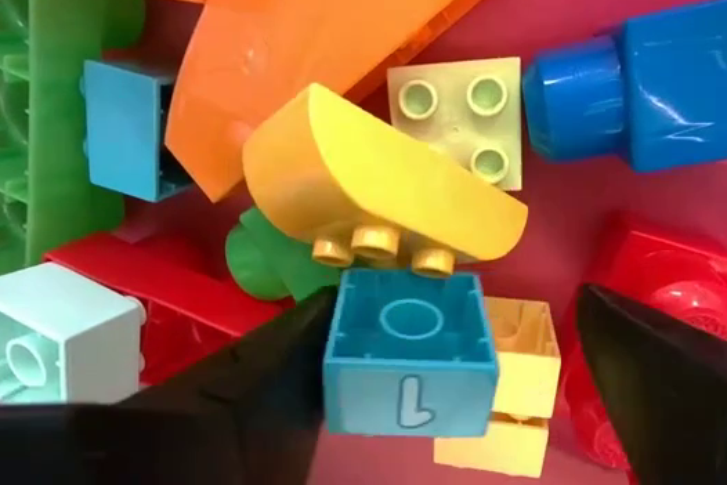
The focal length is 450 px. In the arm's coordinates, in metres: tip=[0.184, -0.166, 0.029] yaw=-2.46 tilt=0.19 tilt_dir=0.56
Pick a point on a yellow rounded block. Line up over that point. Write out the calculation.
Yellow rounded block: pixel (350, 183)
Spot straight below the gripper: (468, 311)
Gap right in the picture ≈ -0.021 m
Gap up in the picture ≈ 0.035 m
Picture right, in the arm's axes = (cos(yaw), sin(yaw)) = (cos(-2.46), sin(-2.46)) = (-0.777, -0.630)
Picture up, in the arm's axes = (-sin(yaw), cos(yaw)) = (0.630, -0.777)
Move = gap right · picture right + gap up · picture up = -0.021 · (-0.777, -0.630) + 0.035 · (0.630, -0.777) = (0.038, -0.014) m
Goal = tip + move = (0.184, -0.166) + (0.038, -0.014) = (0.222, -0.180) m
Length of the move = √(0.038² + (-0.014)²) = 0.040 m
Lined up before the move (within 0.02 m)? 0.040 ≥ 0.02, so no
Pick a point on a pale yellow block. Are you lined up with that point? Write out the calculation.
Pale yellow block: pixel (528, 353)
Spot straight below the gripper: (468, 311)
Gap right in the picture ≈ 0.016 m
Gap up in the picture ≈ -0.015 m
Picture right, in the arm's axes = (cos(yaw), sin(yaw)) = (cos(-2.46), sin(-2.46)) = (-0.777, -0.630)
Picture up, in the arm's axes = (-sin(yaw), cos(yaw)) = (0.630, -0.777)
Move = gap right · picture right + gap up · picture up = 0.016 · (-0.777, -0.630) + (-0.015) · (0.630, -0.777) = (-0.022, 0.002) m
Goal = tip + move = (0.184, -0.166) + (-0.022, 0.002) = (0.162, -0.164) m
Length of the move = √((-0.022)² + 0.002²) = 0.022 m
Lined up (within 0.02 m)? 0.022 ≥ 0.02, so no
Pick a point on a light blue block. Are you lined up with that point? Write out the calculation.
Light blue block: pixel (134, 167)
Spot straight below the gripper: (468, 311)
Gap right in the picture ≈ -0.085 m
Gap up in the picture ≈ 0.032 m
Picture right, in the arm's axes = (cos(yaw), sin(yaw)) = (cos(-2.46), sin(-2.46)) = (-0.777, -0.630)
Picture up, in the arm's axes = (-sin(yaw), cos(yaw)) = (0.630, -0.777)
Move = gap right · picture right + gap up · picture up = -0.085 · (-0.777, -0.630) + 0.032 · (0.630, -0.777) = (0.086, 0.029) m
Goal = tip + move = (0.184, -0.166) + (0.086, 0.029) = (0.270, -0.137) m
Length of the move = √(0.086² + 0.029²) = 0.091 m
Lined up (within 0.02 m)? 0.091 ≥ 0.02, so no
